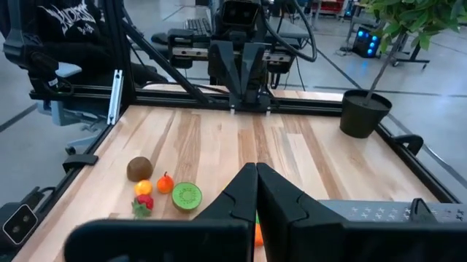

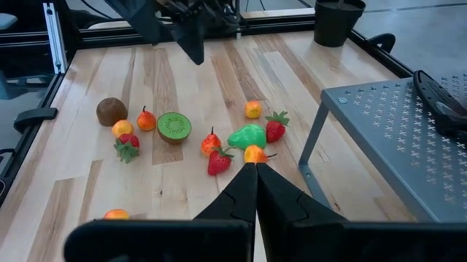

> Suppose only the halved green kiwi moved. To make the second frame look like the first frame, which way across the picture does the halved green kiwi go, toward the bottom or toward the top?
Toward the bottom.
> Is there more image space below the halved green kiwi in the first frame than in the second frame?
No.
